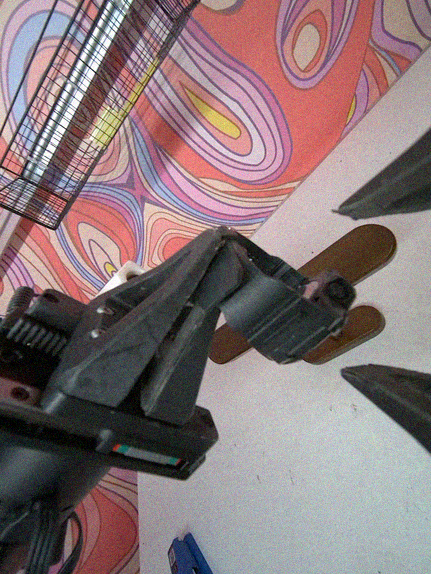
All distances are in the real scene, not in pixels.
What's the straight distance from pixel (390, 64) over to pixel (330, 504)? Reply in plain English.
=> Taking depth into account, pixel (390, 64) and pixel (330, 504) are 83.2 cm apart.
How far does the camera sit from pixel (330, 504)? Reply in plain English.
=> Pixel (330, 504) appears at a camera distance of 29.8 cm.
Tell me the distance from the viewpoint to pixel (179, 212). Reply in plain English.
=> Pixel (179, 212) sits 63.4 cm from the camera.
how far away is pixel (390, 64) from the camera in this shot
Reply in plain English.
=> Measured from the camera, pixel (390, 64) is 54.0 cm away.
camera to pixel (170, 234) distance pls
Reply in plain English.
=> The camera is separated from pixel (170, 234) by 65.9 cm.
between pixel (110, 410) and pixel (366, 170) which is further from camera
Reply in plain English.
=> Of pixel (110, 410) and pixel (366, 170), the more remote from the camera is pixel (366, 170).
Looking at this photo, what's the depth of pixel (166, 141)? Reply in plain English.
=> Pixel (166, 141) appears at a camera distance of 54.6 cm.
